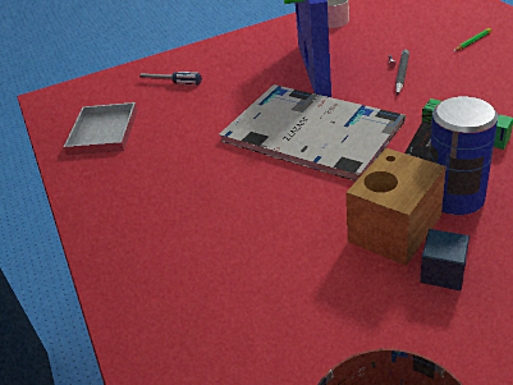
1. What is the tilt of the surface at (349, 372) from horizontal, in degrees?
90°.
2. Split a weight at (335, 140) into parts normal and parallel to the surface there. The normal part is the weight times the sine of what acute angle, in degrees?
90°.
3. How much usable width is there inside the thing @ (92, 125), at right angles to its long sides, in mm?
78 millimetres.
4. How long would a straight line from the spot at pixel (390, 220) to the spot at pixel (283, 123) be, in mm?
284 millimetres.
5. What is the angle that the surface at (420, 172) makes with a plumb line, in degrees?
90°.
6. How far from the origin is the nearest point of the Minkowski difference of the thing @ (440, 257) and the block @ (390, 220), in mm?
11 millimetres.
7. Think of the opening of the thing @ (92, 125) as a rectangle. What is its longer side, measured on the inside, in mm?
100 millimetres.
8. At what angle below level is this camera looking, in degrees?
40°.
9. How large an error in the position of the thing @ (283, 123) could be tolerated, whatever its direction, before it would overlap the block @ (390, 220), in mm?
40 millimetres.
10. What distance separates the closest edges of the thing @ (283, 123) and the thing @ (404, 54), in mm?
50 millimetres.
